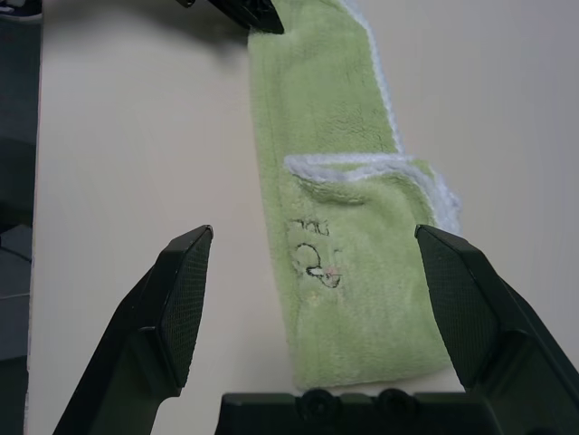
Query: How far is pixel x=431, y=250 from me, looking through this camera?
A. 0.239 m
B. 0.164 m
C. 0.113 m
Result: C. 0.113 m
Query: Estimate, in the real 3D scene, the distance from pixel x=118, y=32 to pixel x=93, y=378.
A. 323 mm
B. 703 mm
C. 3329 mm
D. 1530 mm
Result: A. 323 mm
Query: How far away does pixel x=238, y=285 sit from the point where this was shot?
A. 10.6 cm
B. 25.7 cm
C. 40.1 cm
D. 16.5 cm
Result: B. 25.7 cm
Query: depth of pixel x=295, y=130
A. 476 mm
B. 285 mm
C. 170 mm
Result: B. 285 mm
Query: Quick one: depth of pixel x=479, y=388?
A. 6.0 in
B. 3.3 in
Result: B. 3.3 in
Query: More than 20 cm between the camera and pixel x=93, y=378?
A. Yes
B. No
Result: B. No
